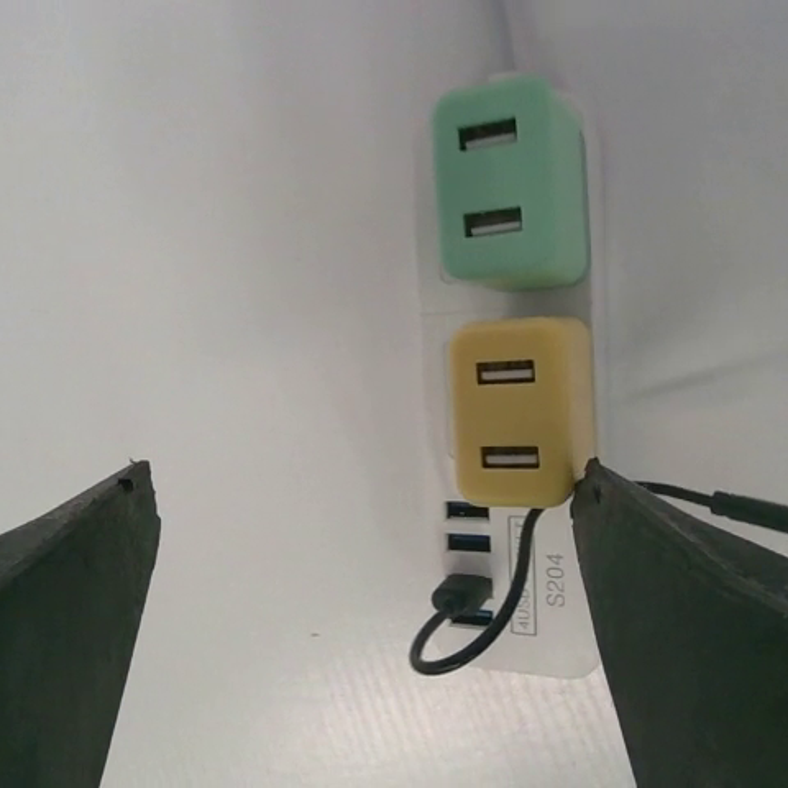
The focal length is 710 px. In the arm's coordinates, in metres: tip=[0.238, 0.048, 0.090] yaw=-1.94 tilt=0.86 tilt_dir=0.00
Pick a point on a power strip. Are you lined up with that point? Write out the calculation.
Power strip: pixel (544, 647)
Going straight down, the gripper lands at: (467, 422)
Offset right in the image ≈ 0.030 m
Offset up in the image ≈ -0.059 m
Image right, in the arm's axes = (cos(yaw), sin(yaw)) = (cos(-1.94), sin(-1.94)) = (-0.361, -0.933)
Image up, in the arm's axes = (-sin(yaw), cos(yaw)) = (0.933, -0.361)
Move = offset right × image right + offset up × image up = 0.030 × (-0.361, -0.933) + (-0.059) × (0.933, -0.361) = (-0.066, -0.007) m
Goal = tip + move = (0.238, 0.048) + (-0.066, -0.007) = (0.172, 0.041) m
Distance to move = √((-0.066)² + (-0.007)²) = 0.066 m
Lined up (within 0.02 m)? 0.066 ≥ 0.02, so no
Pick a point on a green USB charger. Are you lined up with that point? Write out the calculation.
Green USB charger: pixel (504, 127)
Going straight down, the gripper lands at: (467, 422)
Offset right in the image ≈ 0.025 m
Offset up in the image ≈ 0.072 m
Image right, in the arm's axes = (cos(yaw), sin(yaw)) = (cos(-1.94), sin(-1.94)) = (-0.361, -0.933)
Image up, in the arm's axes = (-sin(yaw), cos(yaw)) = (0.933, -0.361)
Move = offset right × image right + offset up × image up = 0.025 × (-0.361, -0.933) + 0.072 × (0.933, -0.361) = (0.058, -0.049) m
Goal = tip + move = (0.238, 0.048) + (0.058, -0.049) = (0.296, -0.001) m
Distance to move = √(0.058² + (-0.049)²) = 0.076 m
Lined up (within 0.02 m)? 0.076 ≥ 0.02, so no
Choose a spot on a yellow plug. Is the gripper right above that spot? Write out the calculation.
Yellow plug: pixel (519, 360)
Going straight down, the gripper lands at: (467, 422)
Offset right in the image ≈ 0.030 m
Offset up in the image ≈ 0.023 m
Image right, in the arm's axes = (cos(yaw), sin(yaw)) = (cos(-1.94), sin(-1.94)) = (-0.361, -0.933)
Image up, in the arm's axes = (-sin(yaw), cos(yaw)) = (0.933, -0.361)
Move = offset right × image right + offset up × image up = 0.030 × (-0.361, -0.933) + 0.023 × (0.933, -0.361) = (0.011, -0.036) m
Goal = tip + move = (0.238, 0.048) + (0.011, -0.036) = (0.249, 0.012) m
Distance to move = √(0.011² + (-0.036)²) = 0.038 m
Lined up (within 0.02 m)? 0.038 ≥ 0.02, so no
